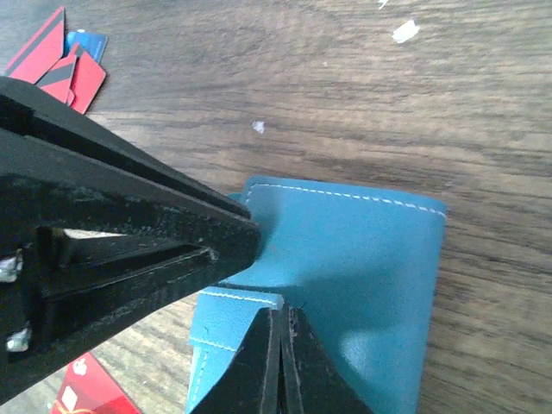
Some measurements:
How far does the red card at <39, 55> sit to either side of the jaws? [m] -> Maybe 0.186 meters left.
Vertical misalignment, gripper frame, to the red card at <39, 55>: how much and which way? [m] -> Roughly 0.069 meters up.
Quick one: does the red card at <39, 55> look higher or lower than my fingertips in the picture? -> The red card at <39, 55> is higher in the picture.
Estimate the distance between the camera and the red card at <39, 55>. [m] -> I'd estimate 0.257 meters.
